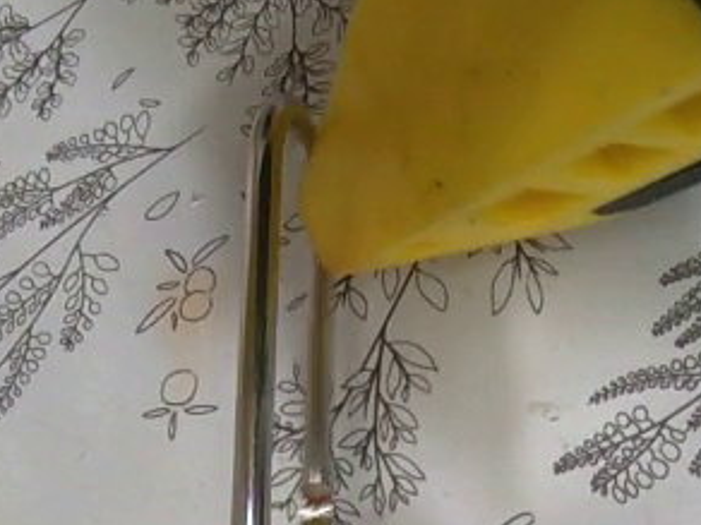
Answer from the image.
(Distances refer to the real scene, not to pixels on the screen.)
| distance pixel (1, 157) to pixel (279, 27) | 53 millimeters. |
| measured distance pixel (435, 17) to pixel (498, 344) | 45 millimeters. |
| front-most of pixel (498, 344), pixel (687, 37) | Pixel (687, 37). |
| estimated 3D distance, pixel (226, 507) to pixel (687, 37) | 85 millimeters. |
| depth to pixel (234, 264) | 143 millimeters. |
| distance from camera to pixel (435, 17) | 105 millimeters. |
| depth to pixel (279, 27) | 158 millimeters. |
